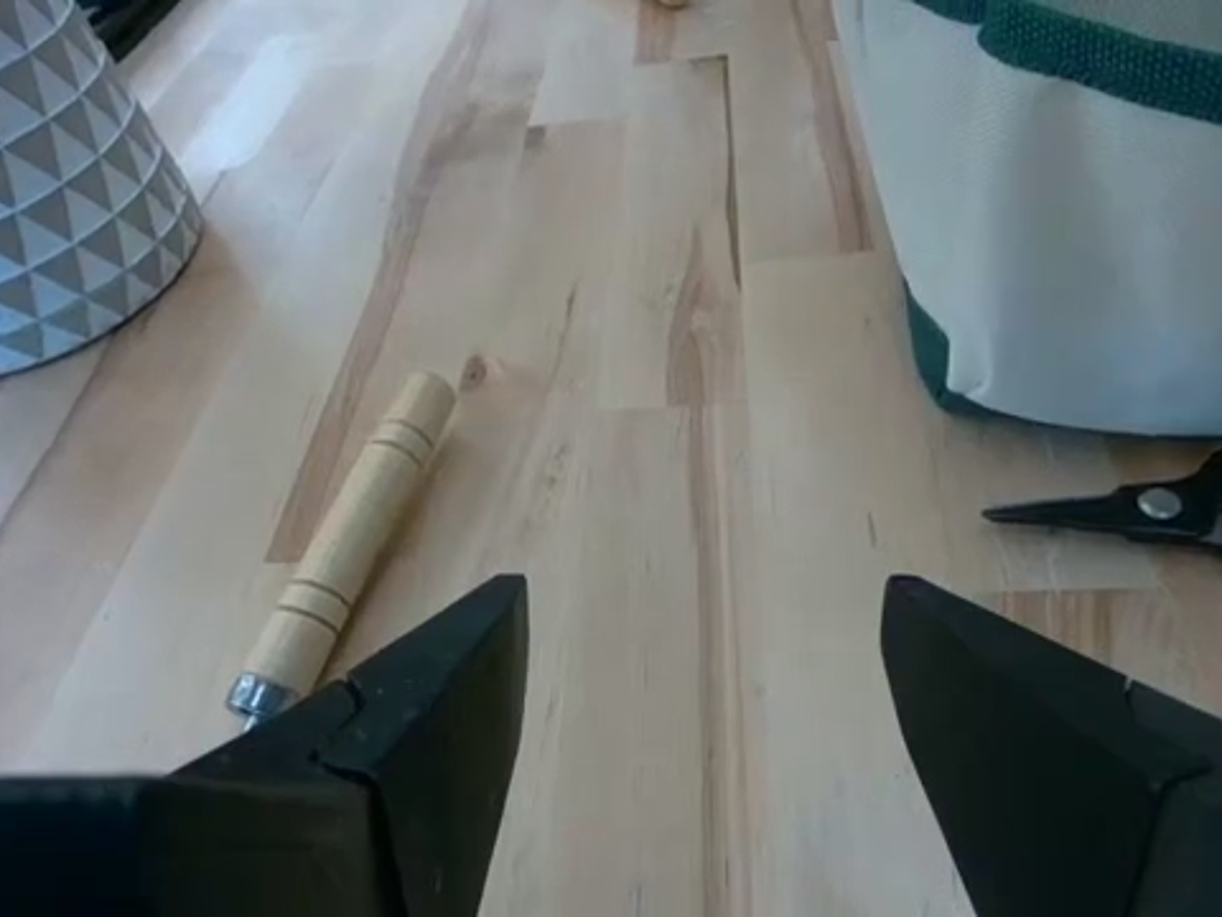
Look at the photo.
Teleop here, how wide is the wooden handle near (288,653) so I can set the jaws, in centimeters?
1.6
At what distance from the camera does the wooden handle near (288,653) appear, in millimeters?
187
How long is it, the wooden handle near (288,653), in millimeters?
89
